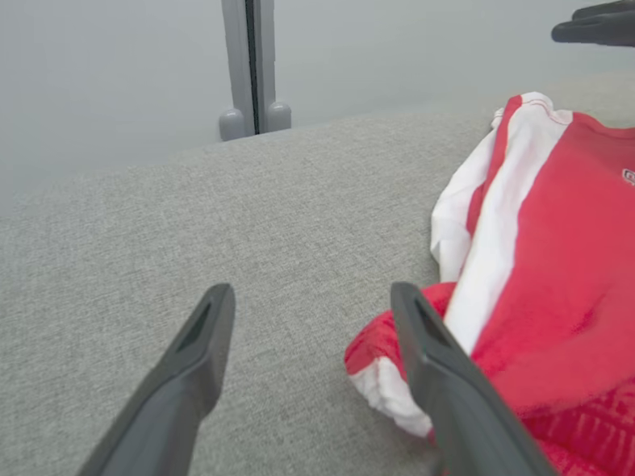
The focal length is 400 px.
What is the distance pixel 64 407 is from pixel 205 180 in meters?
0.150

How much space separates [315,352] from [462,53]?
704 mm

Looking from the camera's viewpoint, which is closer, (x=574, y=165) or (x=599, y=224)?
(x=599, y=224)

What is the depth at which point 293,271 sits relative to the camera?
18.2 centimetres

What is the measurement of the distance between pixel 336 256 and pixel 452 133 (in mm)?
169

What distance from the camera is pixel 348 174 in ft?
0.823

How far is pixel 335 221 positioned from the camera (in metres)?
0.212

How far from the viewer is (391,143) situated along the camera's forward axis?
0.287 m

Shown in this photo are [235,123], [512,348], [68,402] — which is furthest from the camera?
[235,123]

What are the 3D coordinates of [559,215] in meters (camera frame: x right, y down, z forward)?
(0.106, -0.010, 0.172)

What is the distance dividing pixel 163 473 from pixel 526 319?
0.105m

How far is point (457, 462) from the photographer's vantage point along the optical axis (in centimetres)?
6.3

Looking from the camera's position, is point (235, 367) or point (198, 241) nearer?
point (235, 367)

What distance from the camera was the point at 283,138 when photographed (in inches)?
11.66

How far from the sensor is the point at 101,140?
1.757 ft

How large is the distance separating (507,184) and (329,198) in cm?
9.4

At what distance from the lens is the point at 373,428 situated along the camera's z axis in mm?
129

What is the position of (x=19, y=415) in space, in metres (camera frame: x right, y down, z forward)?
(-0.102, 0.061, 0.129)

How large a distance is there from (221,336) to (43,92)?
20.62 inches

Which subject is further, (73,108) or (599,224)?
(73,108)

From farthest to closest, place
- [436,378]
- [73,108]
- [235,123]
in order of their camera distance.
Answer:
[235,123] > [73,108] > [436,378]

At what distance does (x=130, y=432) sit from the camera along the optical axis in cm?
6.2

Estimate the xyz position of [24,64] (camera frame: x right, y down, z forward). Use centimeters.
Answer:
(-32.7, -19.4, 44.7)
